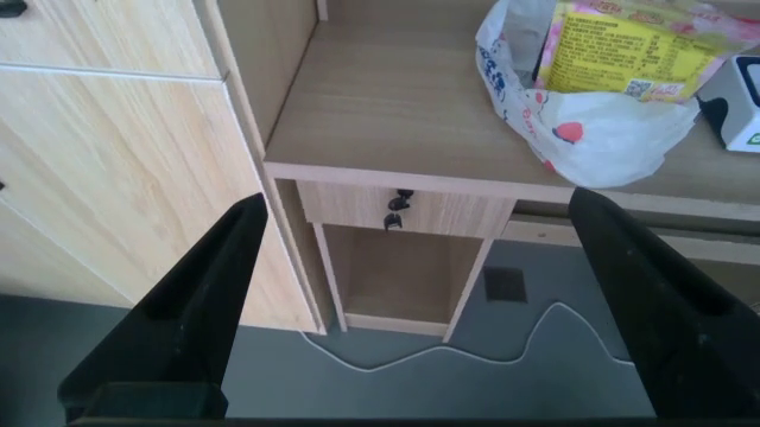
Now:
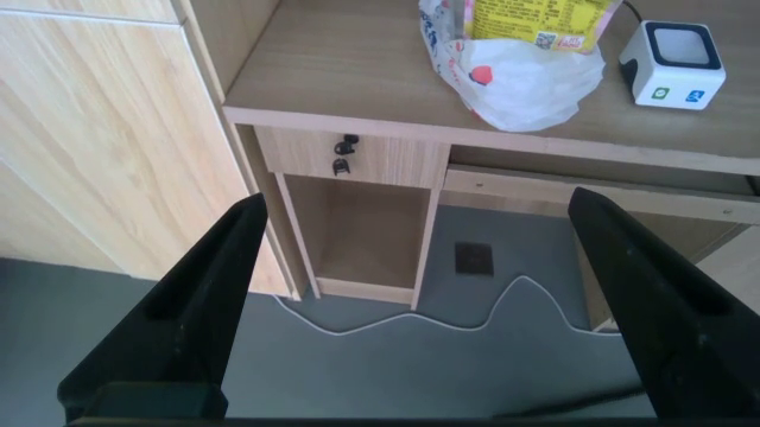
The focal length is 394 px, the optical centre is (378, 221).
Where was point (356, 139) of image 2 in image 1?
[410, 193]
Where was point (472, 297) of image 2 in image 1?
[506, 327]
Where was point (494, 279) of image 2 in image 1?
[528, 306]
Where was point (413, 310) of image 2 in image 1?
[446, 342]
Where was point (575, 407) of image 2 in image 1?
out of view
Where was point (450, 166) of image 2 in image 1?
[513, 217]
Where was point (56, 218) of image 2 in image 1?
[70, 263]
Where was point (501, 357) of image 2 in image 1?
[541, 393]
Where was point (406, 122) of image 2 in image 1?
[473, 179]
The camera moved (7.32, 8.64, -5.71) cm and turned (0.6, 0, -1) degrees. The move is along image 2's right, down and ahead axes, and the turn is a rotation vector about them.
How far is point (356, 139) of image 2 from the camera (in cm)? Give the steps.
Same point in image 1: (410, 193)
Lens distortion: small
Corrected for the turn = (410, 193) rotated by (-0.6, 0, 1) degrees = (410, 198)
Shift in y = 198 - 139 = 59 px
Pixels from centre = 198 - 221 = -23 px
Depth = (focal length * move down - pixels from centre * move ahead) / shift = (394 * 8.64 - (-23) * (-5.71)) / 59 = (3404.16 - 131.33) / 59 = 3272.83 / 59 = 55.5 cm
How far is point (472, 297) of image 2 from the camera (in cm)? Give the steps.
Same point in image 1: (506, 327)
Lens distortion: small
Corrected for the turn = (506, 327) rotated by (-0.6, 0, 1) degrees = (504, 334)
Shift in y = 334 - 297 = 37 px
Pixels from centre = 334 - 221 = 113 px
Depth = (focal length * move down - pixels from centre * move ahead) / shift = (394 * 8.64 - 113 * (-5.71)) / 37 = (3404.16 - (-645.23)) / 37 = 4049.39 / 37 = 109.4 cm
